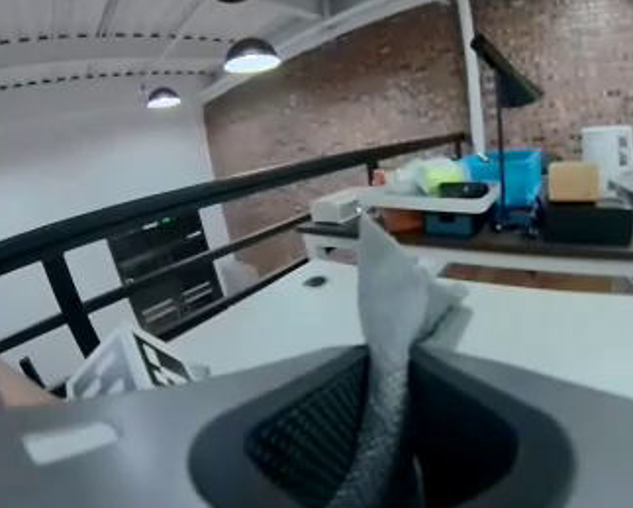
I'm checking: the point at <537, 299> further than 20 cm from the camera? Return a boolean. true
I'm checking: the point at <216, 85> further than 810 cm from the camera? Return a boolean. false
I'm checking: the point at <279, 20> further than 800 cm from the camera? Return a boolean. false
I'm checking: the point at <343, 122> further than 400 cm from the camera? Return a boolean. false
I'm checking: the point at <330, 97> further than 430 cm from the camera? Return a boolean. false
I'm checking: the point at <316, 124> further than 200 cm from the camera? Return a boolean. true
